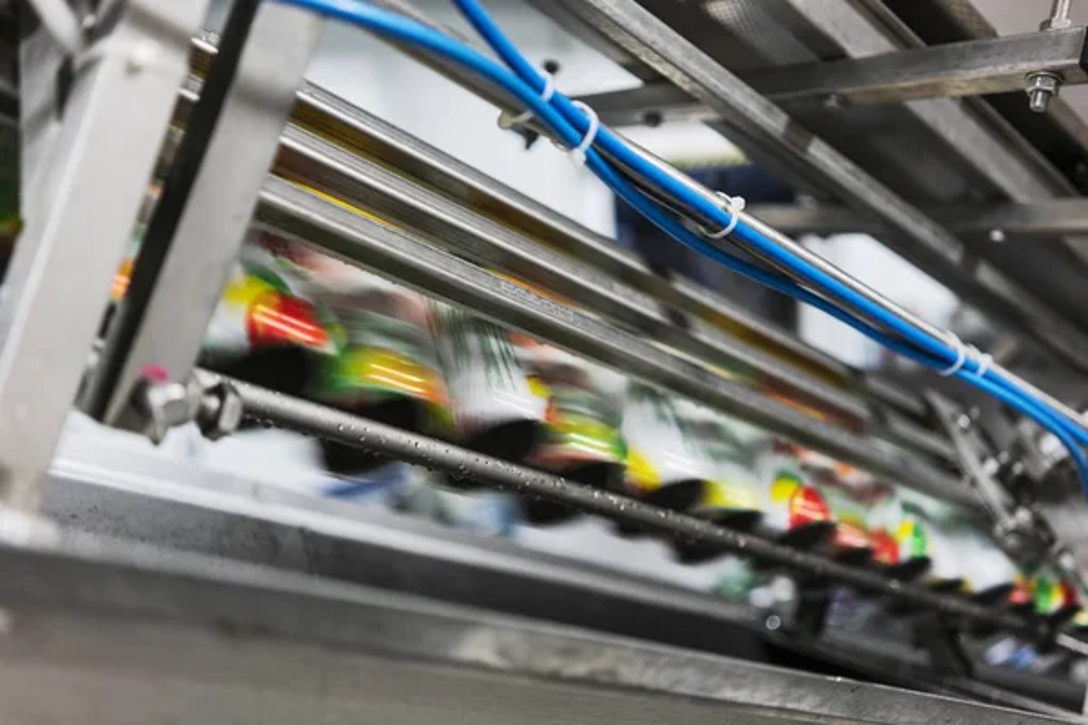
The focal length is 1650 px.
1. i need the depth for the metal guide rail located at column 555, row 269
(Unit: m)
~1.39 meters
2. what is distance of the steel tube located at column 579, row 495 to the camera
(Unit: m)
~1.37 meters
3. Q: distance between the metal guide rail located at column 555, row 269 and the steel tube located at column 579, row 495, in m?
~0.19 meters
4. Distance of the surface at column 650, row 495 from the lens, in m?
~1.47 meters
